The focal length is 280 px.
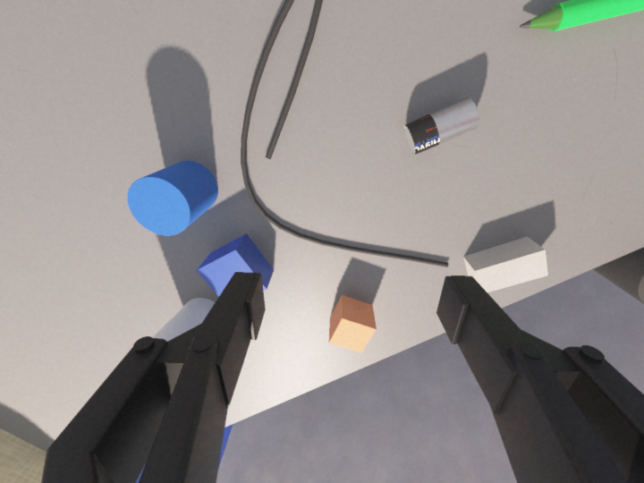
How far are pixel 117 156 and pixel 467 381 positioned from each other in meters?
0.682

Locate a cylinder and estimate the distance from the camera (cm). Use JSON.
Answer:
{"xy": [173, 197], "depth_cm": 22.1}

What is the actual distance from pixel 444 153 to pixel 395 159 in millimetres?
43

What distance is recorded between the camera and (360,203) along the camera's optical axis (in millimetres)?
278

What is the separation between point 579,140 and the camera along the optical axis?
0.242m

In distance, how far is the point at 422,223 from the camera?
0.932 feet

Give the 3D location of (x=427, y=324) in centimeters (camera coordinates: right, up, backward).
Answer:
(13.0, -10.1, -34.4)

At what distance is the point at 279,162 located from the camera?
264 millimetres

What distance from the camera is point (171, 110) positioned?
0.248m

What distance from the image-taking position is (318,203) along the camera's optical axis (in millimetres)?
280

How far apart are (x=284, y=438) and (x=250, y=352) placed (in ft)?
1.690

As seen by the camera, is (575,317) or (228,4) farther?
(575,317)

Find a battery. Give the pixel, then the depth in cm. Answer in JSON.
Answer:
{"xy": [442, 125], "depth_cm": 21.9}

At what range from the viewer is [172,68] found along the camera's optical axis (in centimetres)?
23.3

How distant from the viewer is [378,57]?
222mm

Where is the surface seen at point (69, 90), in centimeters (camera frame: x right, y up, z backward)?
(-22.0, 13.1, -24.5)

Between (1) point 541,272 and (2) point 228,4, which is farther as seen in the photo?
(1) point 541,272

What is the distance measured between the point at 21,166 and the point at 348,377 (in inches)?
29.84

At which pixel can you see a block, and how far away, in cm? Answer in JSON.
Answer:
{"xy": [233, 261], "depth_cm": 27.4}

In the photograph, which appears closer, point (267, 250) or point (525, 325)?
point (267, 250)
